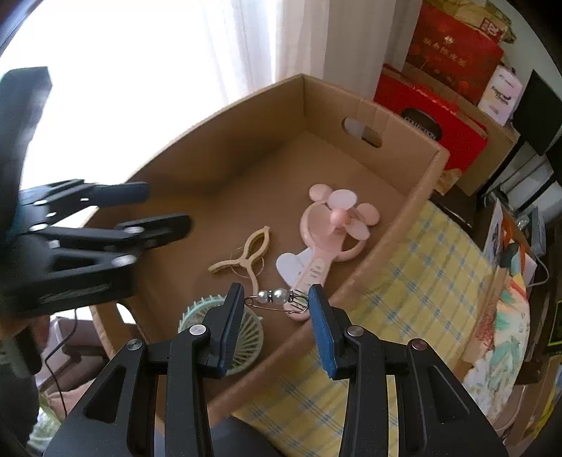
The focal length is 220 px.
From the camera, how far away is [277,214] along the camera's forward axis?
0.913 ft

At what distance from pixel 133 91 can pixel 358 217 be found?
0.345 metres

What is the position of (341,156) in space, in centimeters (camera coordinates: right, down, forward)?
(9.5, -11.2, 32.1)

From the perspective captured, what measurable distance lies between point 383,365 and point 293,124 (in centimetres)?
34.2

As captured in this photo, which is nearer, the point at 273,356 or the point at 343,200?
the point at 273,356

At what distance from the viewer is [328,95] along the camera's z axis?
26.2 centimetres

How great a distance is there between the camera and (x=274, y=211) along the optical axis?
280 millimetres

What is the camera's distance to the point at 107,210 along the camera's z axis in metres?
0.184

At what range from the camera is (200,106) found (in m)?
0.290

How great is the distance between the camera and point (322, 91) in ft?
0.864

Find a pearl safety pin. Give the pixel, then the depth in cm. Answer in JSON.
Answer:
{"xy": [276, 298], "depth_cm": 11.9}

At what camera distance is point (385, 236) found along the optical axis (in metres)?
0.147

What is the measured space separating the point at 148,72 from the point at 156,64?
0.052ft

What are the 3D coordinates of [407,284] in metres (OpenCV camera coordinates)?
(0.160, 0.069, 0.234)

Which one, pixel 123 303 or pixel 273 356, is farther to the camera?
pixel 123 303

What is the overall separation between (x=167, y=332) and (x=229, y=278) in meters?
0.105

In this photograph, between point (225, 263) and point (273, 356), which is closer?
point (273, 356)

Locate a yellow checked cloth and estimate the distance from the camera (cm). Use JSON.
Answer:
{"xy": [423, 288], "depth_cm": 23.0}

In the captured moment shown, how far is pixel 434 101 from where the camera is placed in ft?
1.095
